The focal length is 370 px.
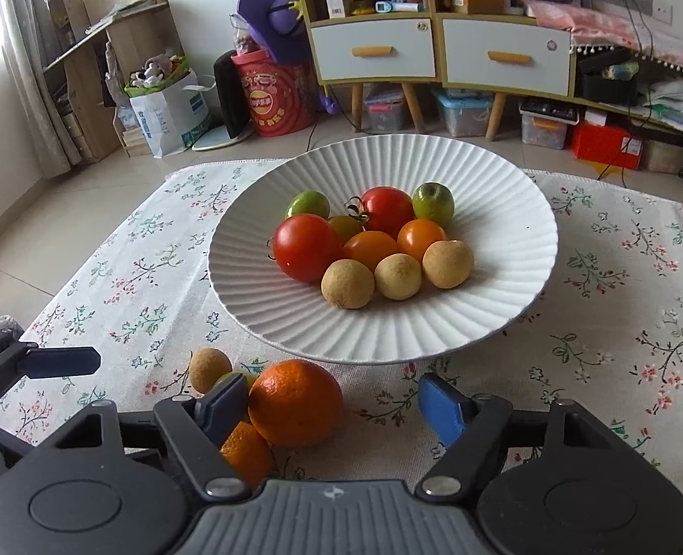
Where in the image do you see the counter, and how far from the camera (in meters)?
[607, 379], 0.151 meters

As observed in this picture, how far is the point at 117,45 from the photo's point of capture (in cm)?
111.3

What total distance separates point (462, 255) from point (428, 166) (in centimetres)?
10.9

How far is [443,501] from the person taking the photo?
5.2 cm

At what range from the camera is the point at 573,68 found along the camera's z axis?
72.1cm

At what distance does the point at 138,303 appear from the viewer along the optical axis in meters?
0.255

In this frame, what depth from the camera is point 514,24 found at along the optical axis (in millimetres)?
706

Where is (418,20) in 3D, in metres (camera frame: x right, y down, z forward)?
(0.210, -0.694, 0.798)

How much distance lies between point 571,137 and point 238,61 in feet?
3.666

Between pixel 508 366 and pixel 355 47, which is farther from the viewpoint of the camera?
pixel 355 47

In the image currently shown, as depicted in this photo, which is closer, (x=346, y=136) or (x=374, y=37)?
(x=374, y=37)

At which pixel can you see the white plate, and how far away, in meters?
(508, 305), 0.151 meters

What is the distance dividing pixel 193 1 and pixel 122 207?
94.0cm

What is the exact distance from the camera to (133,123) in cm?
136.8

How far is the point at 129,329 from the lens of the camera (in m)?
0.236

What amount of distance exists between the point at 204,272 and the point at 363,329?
5.77 inches

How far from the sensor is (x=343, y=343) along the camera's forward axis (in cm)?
15.7

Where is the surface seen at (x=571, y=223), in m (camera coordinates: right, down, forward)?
(0.174, -0.042, 0.237)

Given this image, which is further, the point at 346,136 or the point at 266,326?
the point at 346,136
